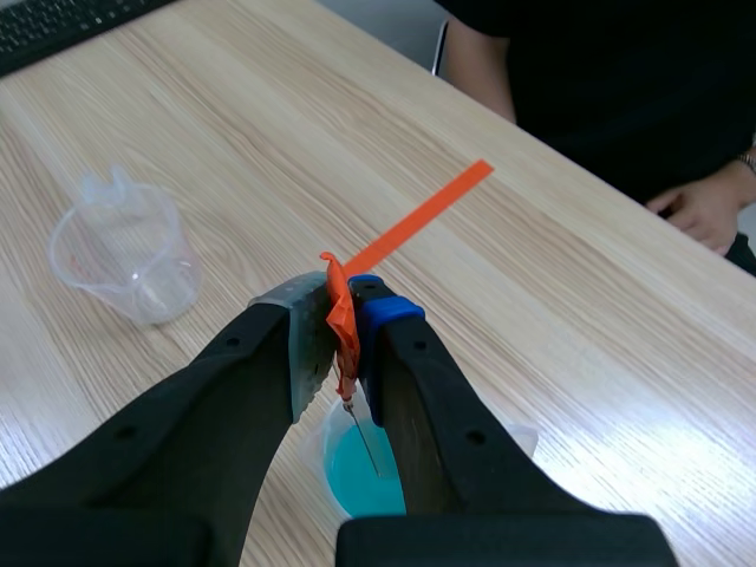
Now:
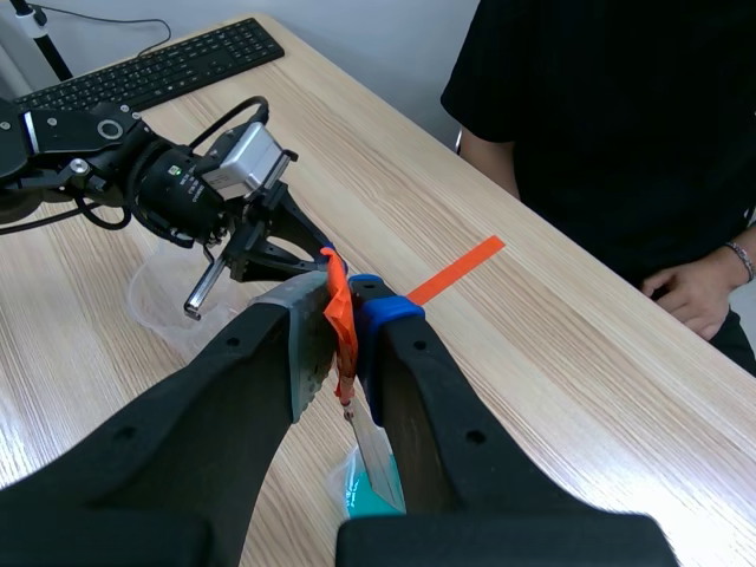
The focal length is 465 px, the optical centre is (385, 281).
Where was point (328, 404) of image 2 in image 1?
hidden
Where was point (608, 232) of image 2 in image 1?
[607, 151]
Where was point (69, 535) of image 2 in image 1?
on the gripper
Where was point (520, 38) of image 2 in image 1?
out of view
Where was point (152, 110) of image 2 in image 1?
[81, 48]
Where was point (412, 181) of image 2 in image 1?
[384, 106]
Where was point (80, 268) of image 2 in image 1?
[7, 231]
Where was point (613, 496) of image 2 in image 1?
[633, 436]
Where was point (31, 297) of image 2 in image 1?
out of view
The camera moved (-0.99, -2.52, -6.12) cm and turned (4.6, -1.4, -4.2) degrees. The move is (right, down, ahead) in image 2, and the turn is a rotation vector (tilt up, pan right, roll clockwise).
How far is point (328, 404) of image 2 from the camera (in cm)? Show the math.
Match in image 1: hidden, so can't triangulate
Depth ≈ 43.4 cm
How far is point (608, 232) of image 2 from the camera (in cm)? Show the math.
Match in image 1: (607, 151)
Lens distortion: small
Without the rotation = (607, 151) rotated by (-4.6, 1.4, 4.2) degrees = (625, 206)
Disparity in y = 206 - 232 = -26 px
Pixels from centre = 206 - 281 = -75 px
Depth = (focal length * move down - pixels from centre * move ahead) / disparity = (465 * (-2.52) - (-75) * (-6.12)) / (-26) = (-1171.8 - 459) / (-26) = -1630.8 / (-26) = 62.7 cm
